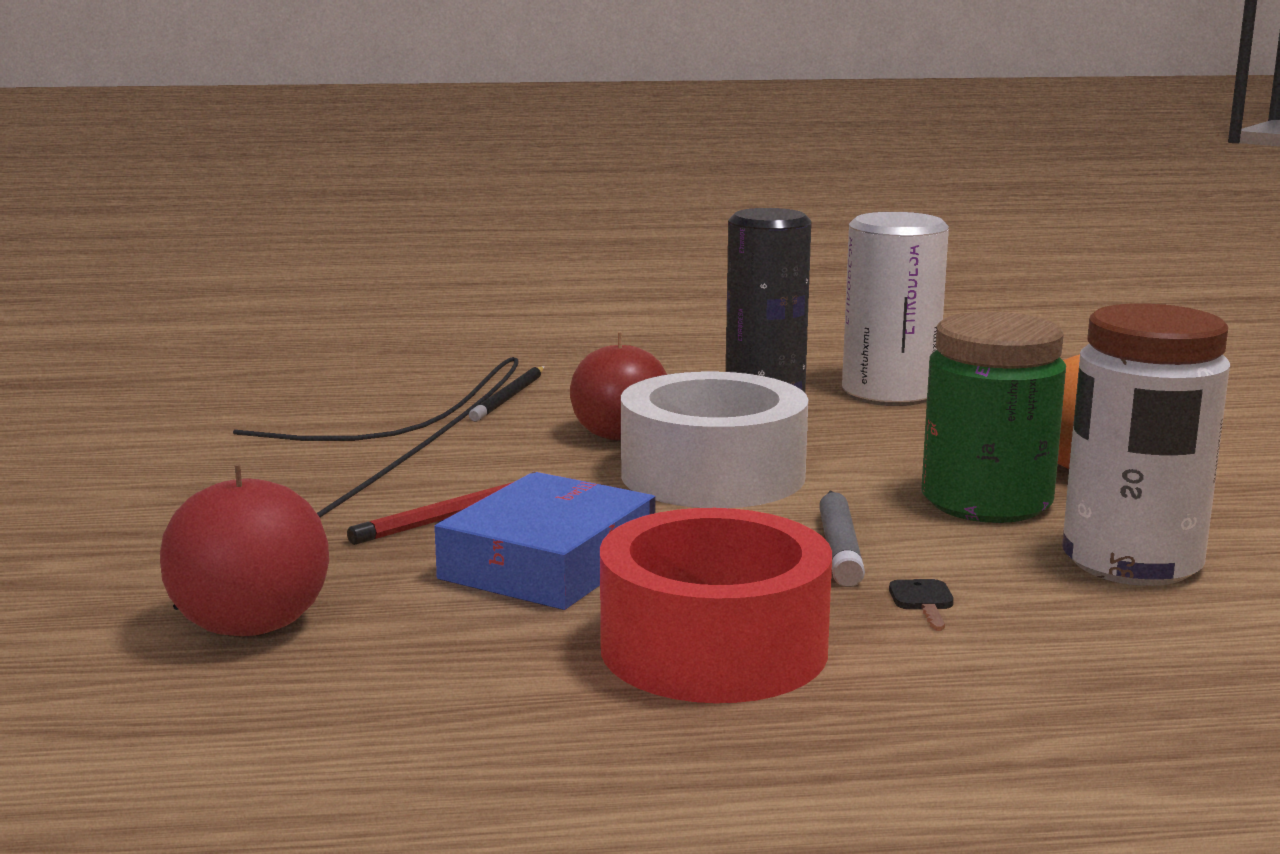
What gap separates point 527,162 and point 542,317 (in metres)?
0.88

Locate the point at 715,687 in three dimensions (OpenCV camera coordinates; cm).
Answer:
(3.1, 10.9, 63.6)

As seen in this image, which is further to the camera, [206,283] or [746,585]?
[206,283]

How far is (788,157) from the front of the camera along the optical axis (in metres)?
2.14

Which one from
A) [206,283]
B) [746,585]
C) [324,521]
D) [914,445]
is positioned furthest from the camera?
[206,283]

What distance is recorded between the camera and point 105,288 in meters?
1.37

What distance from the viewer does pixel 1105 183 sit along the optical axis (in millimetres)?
1925

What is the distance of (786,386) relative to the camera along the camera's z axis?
0.91m

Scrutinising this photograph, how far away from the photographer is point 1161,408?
2.354ft

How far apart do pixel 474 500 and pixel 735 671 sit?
0.832 feet

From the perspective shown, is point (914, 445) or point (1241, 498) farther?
point (914, 445)

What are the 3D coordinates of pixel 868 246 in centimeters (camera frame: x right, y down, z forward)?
(15.0, -11.9, 100.4)

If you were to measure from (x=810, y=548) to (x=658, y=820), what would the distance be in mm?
163

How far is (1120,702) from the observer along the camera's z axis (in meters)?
0.64

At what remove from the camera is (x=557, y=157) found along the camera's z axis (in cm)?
214.0

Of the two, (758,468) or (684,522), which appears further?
(758,468)

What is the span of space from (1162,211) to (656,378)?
40.28 inches

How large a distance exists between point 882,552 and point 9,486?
501 mm

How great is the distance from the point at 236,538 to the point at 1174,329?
441 millimetres

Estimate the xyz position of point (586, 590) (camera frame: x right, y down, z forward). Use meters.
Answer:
(-0.026, 0.079, 0.739)

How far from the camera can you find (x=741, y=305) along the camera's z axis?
38.33 inches

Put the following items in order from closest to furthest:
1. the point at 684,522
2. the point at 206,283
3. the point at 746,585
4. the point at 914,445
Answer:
1. the point at 746,585
2. the point at 684,522
3. the point at 914,445
4. the point at 206,283

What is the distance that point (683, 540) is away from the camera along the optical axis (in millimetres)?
709
